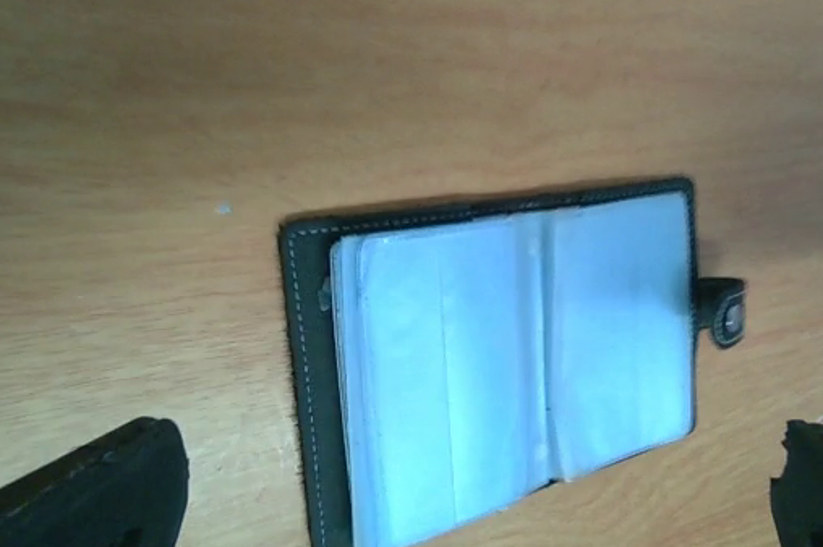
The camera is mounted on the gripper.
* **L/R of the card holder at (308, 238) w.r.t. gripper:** left
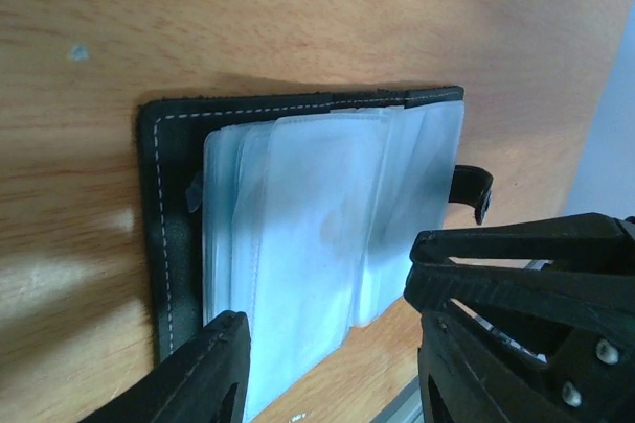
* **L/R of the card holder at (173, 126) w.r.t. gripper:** left
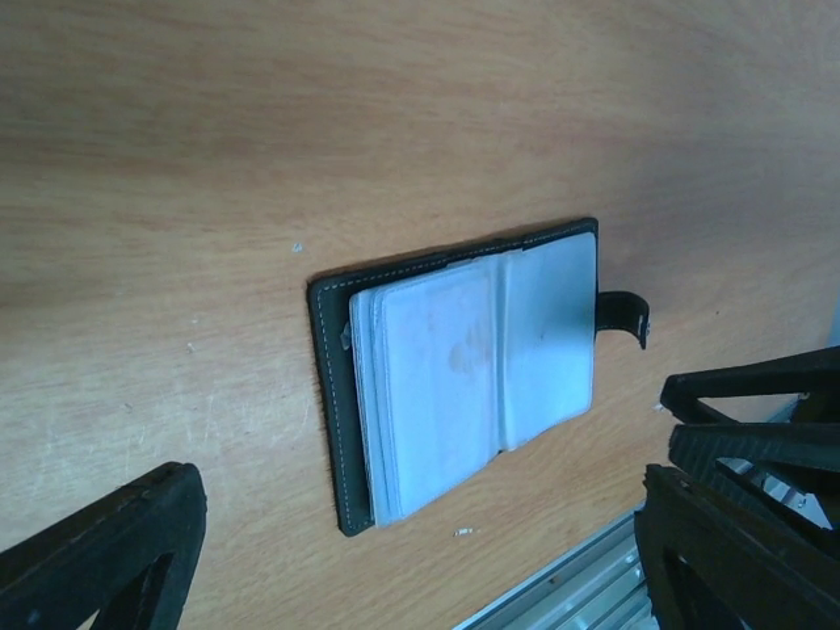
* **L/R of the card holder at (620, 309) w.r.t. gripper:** right
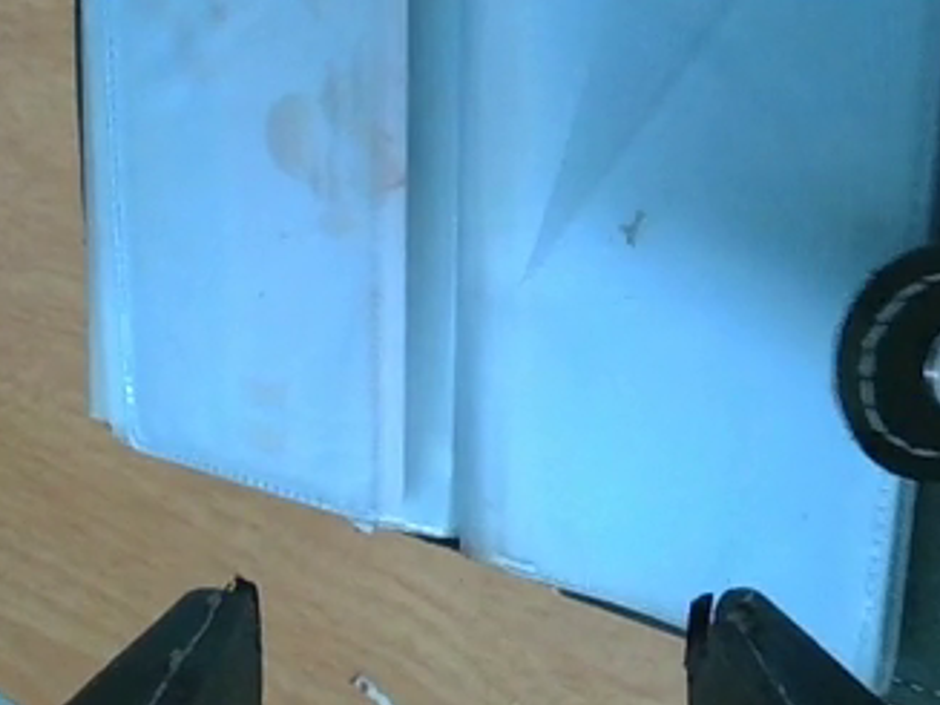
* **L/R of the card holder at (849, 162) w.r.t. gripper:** right
